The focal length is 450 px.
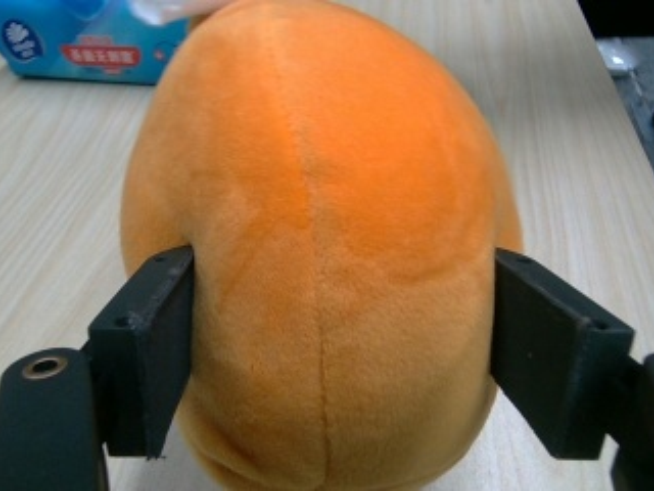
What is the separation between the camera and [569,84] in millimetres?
281

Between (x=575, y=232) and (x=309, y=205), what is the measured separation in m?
0.174

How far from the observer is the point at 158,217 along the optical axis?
0.307 ft

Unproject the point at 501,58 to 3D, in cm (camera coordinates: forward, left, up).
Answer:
(30.5, -11.7, 12.5)

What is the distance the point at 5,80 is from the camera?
0.326m

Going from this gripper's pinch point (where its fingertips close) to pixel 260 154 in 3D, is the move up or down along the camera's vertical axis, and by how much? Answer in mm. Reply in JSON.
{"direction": "up", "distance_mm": 24}

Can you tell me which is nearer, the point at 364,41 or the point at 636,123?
the point at 364,41

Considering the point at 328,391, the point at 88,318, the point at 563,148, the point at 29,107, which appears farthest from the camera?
the point at 29,107

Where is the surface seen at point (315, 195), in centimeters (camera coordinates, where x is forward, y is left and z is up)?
(7.6, 0.2, 0.8)

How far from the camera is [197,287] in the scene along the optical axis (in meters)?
0.083

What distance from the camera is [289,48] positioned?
86 millimetres

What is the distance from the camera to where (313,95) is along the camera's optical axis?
8.2 centimetres

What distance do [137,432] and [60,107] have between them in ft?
1.001

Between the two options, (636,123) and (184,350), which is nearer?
(184,350)

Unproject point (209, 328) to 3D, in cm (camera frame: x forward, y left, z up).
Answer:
(8.0, 2.2, -1.5)

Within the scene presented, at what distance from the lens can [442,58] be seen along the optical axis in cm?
30.9

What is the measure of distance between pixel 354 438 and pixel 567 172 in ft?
0.679

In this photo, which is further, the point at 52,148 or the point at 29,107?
the point at 29,107

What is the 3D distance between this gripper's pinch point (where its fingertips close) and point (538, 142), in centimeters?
18.6

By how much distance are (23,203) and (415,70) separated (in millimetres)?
236

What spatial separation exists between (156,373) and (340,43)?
0.231 feet

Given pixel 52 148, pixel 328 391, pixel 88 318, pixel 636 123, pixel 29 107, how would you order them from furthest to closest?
pixel 636 123
pixel 29 107
pixel 52 148
pixel 88 318
pixel 328 391

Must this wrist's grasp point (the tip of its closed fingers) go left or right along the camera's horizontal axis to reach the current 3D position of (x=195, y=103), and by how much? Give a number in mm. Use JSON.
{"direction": "left", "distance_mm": 28}

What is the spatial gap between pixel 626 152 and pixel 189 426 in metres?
0.252

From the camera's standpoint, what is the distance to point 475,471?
14.5 cm

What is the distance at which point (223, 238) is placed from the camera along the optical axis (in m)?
0.079

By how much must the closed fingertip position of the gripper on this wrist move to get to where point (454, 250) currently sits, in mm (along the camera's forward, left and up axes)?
(-32, -21, 7)
